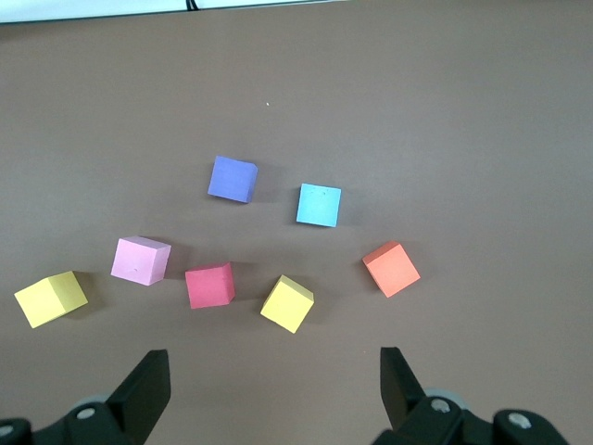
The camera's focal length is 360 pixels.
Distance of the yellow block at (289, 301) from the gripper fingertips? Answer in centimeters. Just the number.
39.4

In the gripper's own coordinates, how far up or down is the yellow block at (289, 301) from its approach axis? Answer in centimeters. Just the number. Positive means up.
-10.5

